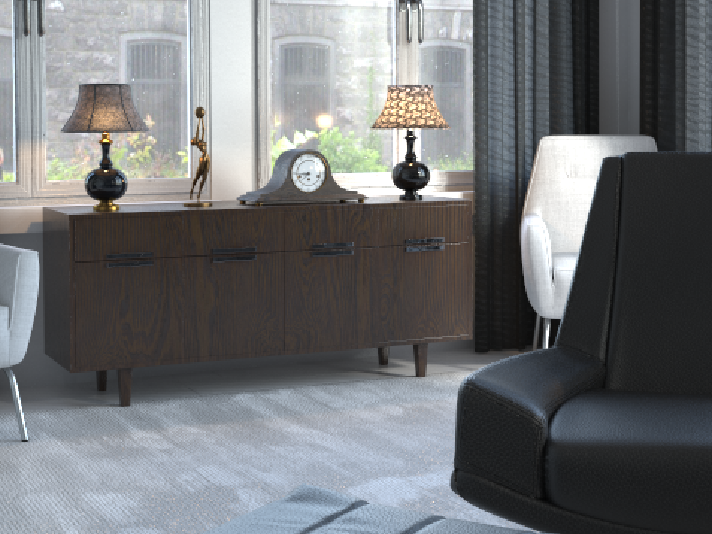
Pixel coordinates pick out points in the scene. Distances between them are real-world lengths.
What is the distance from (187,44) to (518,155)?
133 centimetres

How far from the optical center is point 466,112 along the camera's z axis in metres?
5.10

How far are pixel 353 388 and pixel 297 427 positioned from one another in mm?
560

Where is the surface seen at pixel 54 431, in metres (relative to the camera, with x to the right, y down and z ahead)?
(-0.86, 0.47, 3.81)

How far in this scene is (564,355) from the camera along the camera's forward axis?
2.70 m

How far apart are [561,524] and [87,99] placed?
234 centimetres

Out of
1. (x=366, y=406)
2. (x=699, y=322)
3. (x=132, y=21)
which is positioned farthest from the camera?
(x=132, y=21)

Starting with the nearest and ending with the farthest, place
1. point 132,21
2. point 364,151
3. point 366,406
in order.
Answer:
point 366,406, point 132,21, point 364,151

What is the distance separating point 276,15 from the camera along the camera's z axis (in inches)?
186

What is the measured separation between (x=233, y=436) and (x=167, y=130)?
1.31 meters

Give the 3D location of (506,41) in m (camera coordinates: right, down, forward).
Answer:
(0.57, -0.86, 4.98)

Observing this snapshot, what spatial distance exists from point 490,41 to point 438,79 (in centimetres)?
25

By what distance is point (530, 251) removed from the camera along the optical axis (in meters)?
4.50

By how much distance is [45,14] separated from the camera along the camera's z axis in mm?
4379

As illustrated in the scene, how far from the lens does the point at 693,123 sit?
4913 millimetres

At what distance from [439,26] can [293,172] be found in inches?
40.8

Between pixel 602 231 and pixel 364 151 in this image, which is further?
pixel 364 151

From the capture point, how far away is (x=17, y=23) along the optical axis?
14.2 ft

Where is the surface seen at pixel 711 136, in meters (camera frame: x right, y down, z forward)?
(1.27, -0.47, 4.72)

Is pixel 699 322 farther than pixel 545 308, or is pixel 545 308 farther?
pixel 545 308

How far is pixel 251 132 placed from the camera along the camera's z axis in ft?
15.5

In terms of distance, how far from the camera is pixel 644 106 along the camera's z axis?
508 centimetres
